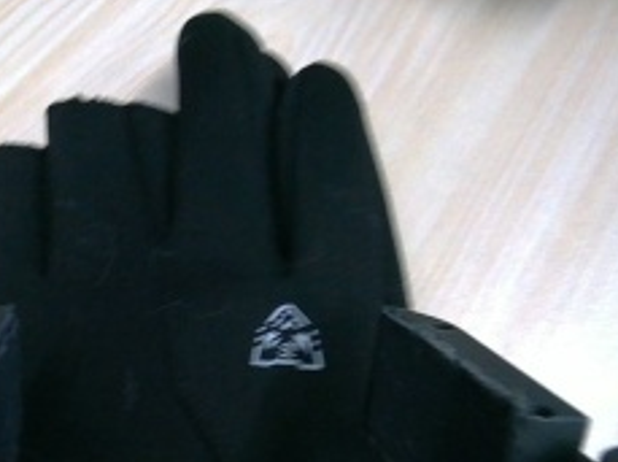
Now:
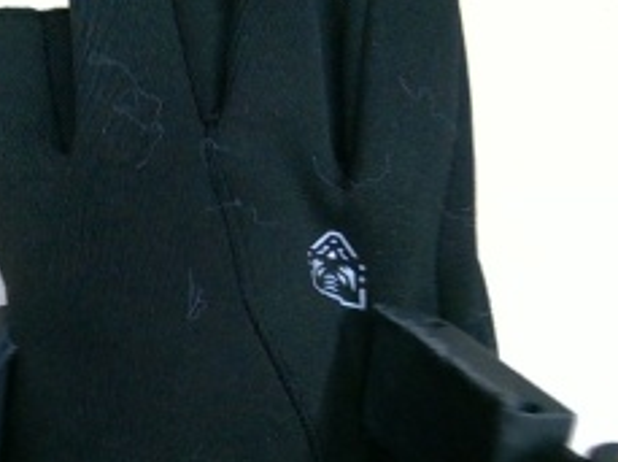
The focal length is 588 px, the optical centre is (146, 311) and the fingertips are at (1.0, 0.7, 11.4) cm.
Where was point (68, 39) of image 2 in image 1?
[49, 177]
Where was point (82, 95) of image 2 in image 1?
[56, 227]
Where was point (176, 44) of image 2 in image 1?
[133, 177]
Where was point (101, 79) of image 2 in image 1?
[70, 216]
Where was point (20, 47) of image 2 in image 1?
[20, 177]
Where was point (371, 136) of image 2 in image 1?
[304, 228]
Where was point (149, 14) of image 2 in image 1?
[112, 156]
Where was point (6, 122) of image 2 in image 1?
[3, 239]
